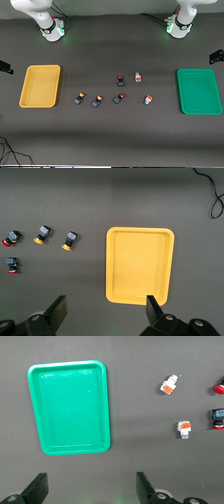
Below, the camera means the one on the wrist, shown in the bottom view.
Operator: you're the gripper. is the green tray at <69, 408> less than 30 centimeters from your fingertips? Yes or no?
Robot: No.
